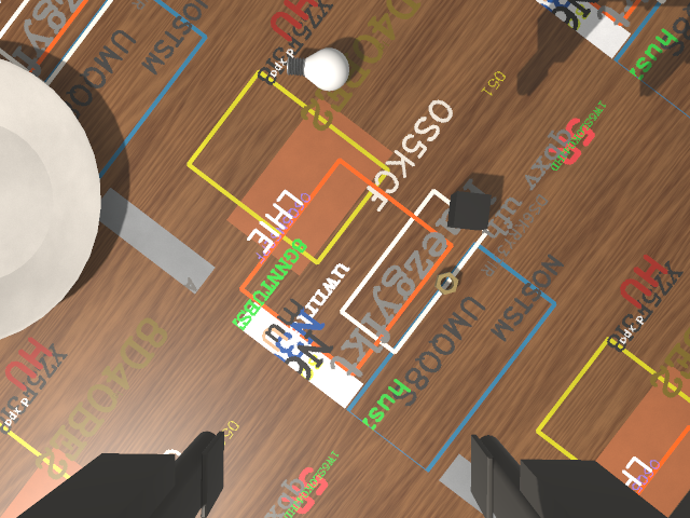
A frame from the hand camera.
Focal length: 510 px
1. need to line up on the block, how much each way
right 9.2 centimeters / up 10.1 centimeters
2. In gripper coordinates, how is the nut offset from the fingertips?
right 8.4 centimeters / up 4.5 centimeters / forward 25.7 centimeters
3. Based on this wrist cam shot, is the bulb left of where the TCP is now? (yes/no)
yes
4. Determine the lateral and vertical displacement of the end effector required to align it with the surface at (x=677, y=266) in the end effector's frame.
right 26.7 centimeters / up 5.9 centimeters
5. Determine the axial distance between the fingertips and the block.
23.6 centimeters
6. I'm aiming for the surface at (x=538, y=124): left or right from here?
right
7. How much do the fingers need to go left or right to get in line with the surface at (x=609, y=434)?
right 21.2 centimeters
